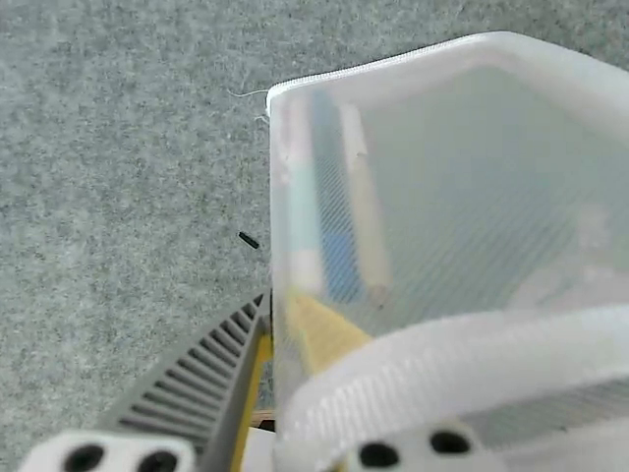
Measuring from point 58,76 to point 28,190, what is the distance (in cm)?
6.2

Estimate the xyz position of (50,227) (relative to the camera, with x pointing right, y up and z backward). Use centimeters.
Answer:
(-13.6, 0.2, -24.0)

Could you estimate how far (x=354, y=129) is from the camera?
0.671 feet

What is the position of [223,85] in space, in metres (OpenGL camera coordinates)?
(-0.042, 0.078, -0.238)

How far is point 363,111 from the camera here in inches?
8.34

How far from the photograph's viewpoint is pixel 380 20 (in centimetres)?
24.2

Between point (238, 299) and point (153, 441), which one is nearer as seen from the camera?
point (153, 441)

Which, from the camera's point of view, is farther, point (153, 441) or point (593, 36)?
point (593, 36)

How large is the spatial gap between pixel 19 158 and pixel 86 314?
0.090 m

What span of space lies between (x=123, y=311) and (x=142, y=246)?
0.038 metres

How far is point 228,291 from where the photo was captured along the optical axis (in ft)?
0.829

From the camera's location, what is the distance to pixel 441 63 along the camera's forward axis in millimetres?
220

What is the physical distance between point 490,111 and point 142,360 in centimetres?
22.2

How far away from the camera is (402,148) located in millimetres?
201

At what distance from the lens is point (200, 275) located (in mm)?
250

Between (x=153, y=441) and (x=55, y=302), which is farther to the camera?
(x=55, y=302)

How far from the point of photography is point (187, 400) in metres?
0.079
